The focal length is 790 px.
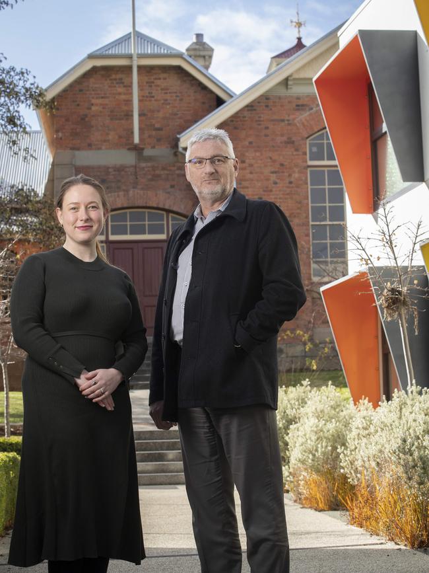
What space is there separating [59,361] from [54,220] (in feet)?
40.5

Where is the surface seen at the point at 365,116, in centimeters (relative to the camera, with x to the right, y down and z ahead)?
(180, -201, 937)

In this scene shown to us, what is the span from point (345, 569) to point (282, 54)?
2807cm

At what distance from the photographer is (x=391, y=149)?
8766mm

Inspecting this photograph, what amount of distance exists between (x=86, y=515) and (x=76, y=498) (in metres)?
0.08

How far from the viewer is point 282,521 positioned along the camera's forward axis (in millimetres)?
3418

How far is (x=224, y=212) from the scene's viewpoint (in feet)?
12.0

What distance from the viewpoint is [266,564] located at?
132 inches

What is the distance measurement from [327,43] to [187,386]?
48.3 ft

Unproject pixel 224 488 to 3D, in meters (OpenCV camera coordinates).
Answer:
(0.04, 0.92, 3.59)

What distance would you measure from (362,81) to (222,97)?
935 cm

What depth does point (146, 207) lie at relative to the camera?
18141 millimetres

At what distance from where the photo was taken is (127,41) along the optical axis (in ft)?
62.2

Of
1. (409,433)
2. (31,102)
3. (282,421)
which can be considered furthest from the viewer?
(31,102)

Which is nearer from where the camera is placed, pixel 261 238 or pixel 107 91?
pixel 261 238

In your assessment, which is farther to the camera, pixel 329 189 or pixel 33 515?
pixel 329 189

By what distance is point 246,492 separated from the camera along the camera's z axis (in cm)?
343

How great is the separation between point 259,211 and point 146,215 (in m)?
14.8

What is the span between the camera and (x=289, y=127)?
56.8 feet

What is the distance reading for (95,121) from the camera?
59.3 ft

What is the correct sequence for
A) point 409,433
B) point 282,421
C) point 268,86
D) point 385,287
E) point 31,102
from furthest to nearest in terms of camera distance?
point 268,86 > point 31,102 > point 282,421 > point 385,287 > point 409,433

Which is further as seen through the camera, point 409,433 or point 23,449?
point 409,433

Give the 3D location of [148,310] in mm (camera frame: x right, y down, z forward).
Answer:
(-1502, 543, 18031)
